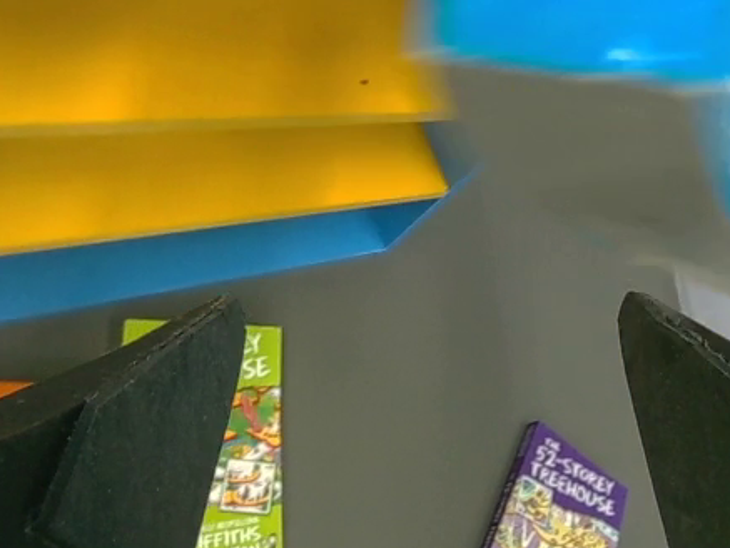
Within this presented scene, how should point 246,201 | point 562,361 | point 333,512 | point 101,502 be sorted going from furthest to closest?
point 562,361, point 333,512, point 246,201, point 101,502

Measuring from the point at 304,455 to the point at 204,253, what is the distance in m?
0.21

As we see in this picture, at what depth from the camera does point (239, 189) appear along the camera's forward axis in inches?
20.41

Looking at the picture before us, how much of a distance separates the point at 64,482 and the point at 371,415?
1.885 feet

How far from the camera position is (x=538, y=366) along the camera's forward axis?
2.508ft

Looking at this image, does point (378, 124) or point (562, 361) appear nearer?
point (378, 124)

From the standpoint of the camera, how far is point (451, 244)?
2.573 feet

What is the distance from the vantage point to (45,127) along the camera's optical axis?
0.33 m

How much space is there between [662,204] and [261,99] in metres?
0.33

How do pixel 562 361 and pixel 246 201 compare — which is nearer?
pixel 246 201

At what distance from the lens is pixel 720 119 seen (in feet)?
0.23

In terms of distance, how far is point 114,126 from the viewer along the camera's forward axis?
1.133 feet

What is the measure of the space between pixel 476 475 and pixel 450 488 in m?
0.04

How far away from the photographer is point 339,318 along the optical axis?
67.5 cm

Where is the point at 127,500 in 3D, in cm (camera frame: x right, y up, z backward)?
(-3.4, -3.3, -10.0)

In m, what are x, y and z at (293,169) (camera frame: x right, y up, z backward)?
(-0.059, 0.088, -0.550)

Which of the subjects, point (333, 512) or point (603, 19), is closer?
point (603, 19)

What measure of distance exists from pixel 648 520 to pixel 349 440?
0.38 metres

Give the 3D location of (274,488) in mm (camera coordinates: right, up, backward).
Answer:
(-72, -175, -555)

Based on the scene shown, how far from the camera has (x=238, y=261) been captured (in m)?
0.65

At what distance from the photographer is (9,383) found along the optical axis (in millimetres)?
522

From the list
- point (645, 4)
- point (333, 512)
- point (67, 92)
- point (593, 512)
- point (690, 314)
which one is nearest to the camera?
point (645, 4)

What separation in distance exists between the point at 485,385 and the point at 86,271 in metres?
0.41
